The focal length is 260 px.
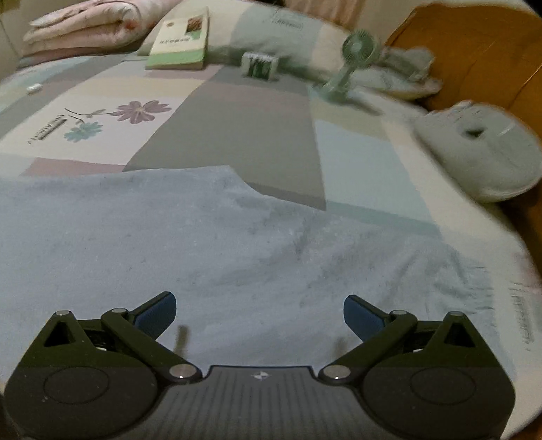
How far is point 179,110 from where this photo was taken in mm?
399

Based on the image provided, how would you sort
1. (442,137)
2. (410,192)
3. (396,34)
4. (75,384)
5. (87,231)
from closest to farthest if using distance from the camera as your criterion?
(75,384), (87,231), (410,192), (442,137), (396,34)

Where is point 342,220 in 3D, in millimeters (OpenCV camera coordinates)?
(68, 0, 242)

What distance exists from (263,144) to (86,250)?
0.262 m

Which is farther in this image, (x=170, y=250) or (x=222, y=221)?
(x=222, y=221)

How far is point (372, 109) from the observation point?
2.023 ft

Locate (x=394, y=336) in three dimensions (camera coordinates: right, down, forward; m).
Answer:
(0.040, 0.036, 0.070)

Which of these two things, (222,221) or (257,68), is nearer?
(222,221)

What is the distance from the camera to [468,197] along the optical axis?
404 mm

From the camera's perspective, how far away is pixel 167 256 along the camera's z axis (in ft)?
0.637

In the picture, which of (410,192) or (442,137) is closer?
(410,192)

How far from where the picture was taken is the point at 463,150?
0.407 metres

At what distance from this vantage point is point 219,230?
0.723 ft

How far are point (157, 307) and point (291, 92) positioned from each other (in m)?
0.569

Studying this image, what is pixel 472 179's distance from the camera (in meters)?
0.385

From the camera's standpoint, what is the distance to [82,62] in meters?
0.658

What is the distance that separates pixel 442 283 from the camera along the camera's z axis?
0.202 metres

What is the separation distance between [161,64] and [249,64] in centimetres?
24.4

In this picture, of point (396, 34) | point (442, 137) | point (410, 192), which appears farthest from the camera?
point (396, 34)

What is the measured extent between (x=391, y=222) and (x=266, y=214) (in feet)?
0.516

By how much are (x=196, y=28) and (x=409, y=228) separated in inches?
30.05

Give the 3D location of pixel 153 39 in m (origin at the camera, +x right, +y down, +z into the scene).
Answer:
(-0.369, -0.594, 0.630)

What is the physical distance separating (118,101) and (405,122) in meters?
0.702
